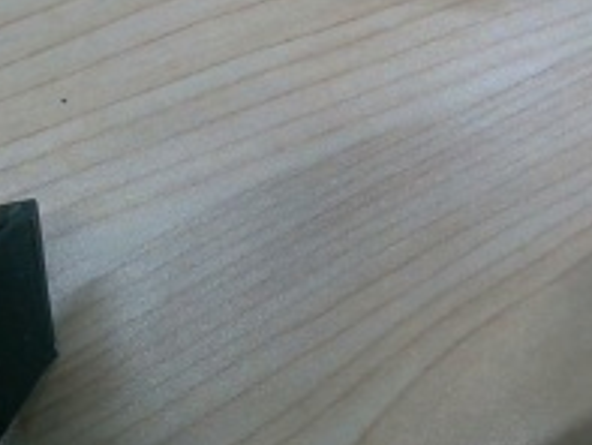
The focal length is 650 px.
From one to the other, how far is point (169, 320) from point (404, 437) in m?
0.038

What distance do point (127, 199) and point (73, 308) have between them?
0.019 meters

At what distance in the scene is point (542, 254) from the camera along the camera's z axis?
103 millimetres

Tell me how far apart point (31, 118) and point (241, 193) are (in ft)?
0.131

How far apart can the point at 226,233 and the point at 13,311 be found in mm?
36

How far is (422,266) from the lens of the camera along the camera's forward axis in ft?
0.334

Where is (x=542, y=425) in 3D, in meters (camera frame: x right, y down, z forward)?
(0.035, 0.029, 0.092)

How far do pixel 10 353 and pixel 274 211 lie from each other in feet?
0.147

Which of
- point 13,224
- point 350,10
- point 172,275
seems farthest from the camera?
point 350,10

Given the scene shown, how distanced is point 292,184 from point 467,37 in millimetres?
45

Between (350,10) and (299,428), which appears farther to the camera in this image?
(350,10)

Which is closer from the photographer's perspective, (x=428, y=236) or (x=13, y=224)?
(x=13, y=224)

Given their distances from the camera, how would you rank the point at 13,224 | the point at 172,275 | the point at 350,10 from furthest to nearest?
the point at 350,10, the point at 172,275, the point at 13,224

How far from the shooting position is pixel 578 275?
0.101 meters

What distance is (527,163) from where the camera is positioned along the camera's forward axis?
0.109 metres

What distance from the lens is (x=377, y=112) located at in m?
0.113

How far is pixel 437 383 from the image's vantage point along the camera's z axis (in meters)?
0.094

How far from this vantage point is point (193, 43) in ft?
0.392

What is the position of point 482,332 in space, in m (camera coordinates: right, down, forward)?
(0.028, 0.016, 0.097)

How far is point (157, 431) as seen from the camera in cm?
9.2

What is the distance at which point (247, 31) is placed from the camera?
121 mm

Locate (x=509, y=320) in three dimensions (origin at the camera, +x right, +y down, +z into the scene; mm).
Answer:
(32, 15, 98)

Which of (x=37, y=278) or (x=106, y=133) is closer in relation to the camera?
(x=37, y=278)
